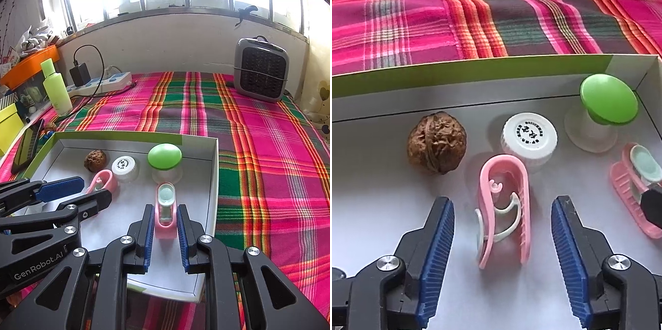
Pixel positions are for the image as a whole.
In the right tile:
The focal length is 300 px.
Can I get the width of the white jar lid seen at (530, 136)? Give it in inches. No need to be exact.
Probably around 1in.

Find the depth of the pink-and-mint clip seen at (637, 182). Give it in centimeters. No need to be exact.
It's roughly 14cm from the lens.

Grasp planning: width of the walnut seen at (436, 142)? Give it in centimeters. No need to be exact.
Looks like 3cm.

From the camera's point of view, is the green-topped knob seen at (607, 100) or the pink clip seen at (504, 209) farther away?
That would be the green-topped knob.

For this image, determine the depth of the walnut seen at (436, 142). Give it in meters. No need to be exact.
Roughly 0.13m.

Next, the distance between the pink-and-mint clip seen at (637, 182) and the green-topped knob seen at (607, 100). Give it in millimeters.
Close to 44mm.

